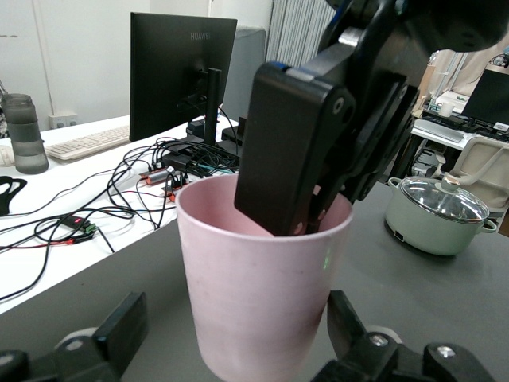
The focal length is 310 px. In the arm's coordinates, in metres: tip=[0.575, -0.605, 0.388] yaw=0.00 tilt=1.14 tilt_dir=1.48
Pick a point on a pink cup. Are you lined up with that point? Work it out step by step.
Pink cup: at (258, 286)
Spot straight below the gripper: below the image
Offset right in the image: about 0.003 m
Offset up in the image: about -0.025 m, after correcting for the viewing angle (in raw pixels, the point is above the landing spot)
Image right, in the arm's axes = (cos(yaw), sin(yaw)) = (cos(0.00), sin(0.00)) = (1.000, 0.000)
Image up, in the arm's axes = (-sin(yaw), cos(yaw)) = (0.000, 1.000)
Move = offset right * image right + offset up * image up = 0.003 * (1.000, 0.000) + (-0.025) * (0.000, 1.000) = (0.003, -0.025) m
New position = tip + move = (0.575, -0.605) + (0.003, -0.025) = (0.578, -0.630) m
Distance to move = sqrt(0.003^2 + (-0.025)^2) = 0.025 m
Lined up (within 0.02 m)? 0.025 >= 0.02, so no
